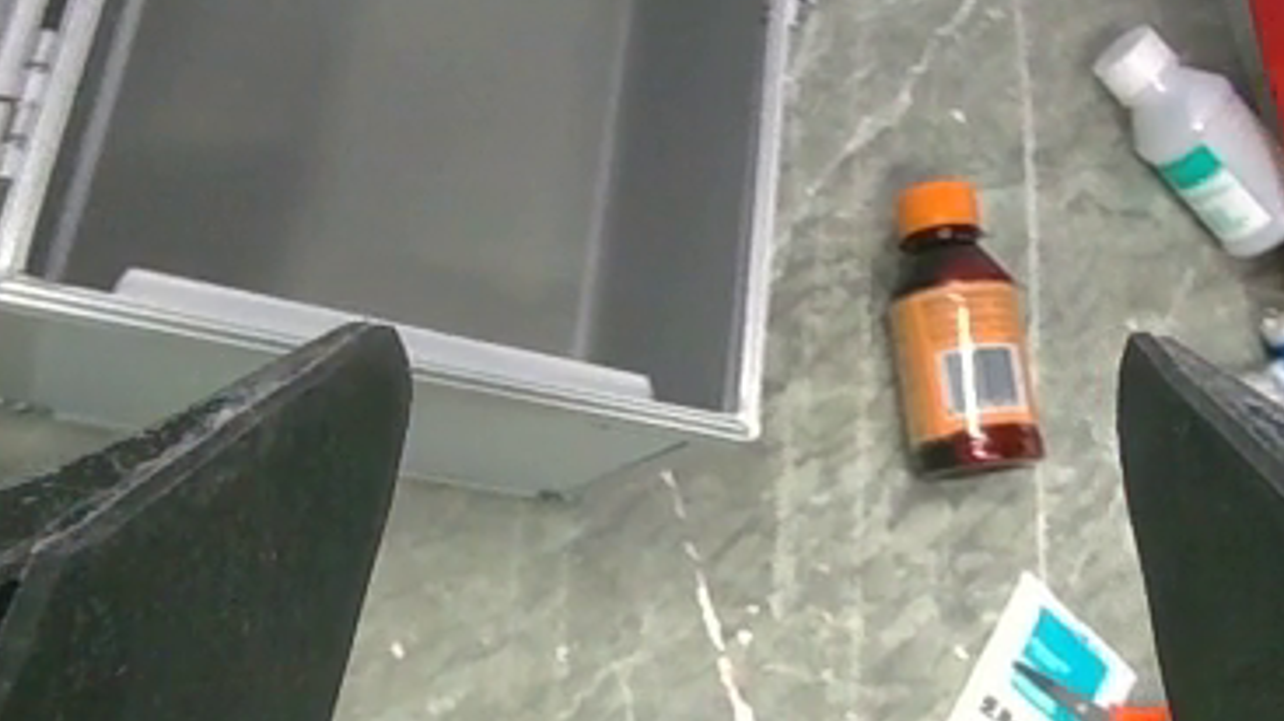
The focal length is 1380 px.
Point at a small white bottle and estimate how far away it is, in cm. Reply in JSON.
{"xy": [1201, 138], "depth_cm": 54.4}
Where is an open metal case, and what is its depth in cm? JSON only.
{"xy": [397, 15], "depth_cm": 42.7}
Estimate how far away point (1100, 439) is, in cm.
51.8
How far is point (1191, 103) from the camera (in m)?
0.545
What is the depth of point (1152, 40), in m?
0.550
